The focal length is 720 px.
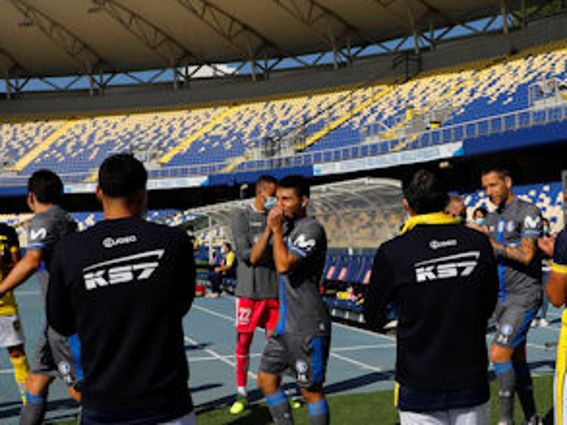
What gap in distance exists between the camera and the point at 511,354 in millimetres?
5932

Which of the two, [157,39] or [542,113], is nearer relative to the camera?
[542,113]

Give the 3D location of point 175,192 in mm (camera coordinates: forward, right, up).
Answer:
(47931, -6841, 1279)

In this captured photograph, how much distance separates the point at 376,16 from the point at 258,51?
10.4 metres

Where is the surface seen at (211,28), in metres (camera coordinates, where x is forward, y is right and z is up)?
(45.88, -4.26, 11.42)

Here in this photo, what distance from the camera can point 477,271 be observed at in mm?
3412

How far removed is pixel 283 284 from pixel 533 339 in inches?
297

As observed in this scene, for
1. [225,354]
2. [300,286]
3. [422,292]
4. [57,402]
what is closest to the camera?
[422,292]

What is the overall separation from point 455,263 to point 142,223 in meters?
1.46

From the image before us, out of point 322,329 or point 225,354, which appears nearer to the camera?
point 322,329

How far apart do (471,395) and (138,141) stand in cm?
4799

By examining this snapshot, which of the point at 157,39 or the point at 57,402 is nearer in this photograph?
the point at 57,402

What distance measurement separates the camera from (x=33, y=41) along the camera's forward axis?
51151mm

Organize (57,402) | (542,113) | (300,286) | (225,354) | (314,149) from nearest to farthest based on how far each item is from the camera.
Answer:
(300,286)
(57,402)
(225,354)
(542,113)
(314,149)

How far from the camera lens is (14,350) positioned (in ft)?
22.0

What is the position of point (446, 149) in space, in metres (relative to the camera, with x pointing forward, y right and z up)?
(27.84, 6.45, 2.50)

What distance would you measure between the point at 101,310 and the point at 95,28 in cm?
4791

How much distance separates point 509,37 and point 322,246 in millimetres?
35925

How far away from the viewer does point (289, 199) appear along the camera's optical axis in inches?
217

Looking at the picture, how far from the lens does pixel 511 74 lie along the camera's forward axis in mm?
34059

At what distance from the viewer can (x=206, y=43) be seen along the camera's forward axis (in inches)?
1932

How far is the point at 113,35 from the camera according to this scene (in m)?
49.1

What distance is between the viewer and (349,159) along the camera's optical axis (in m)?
33.0
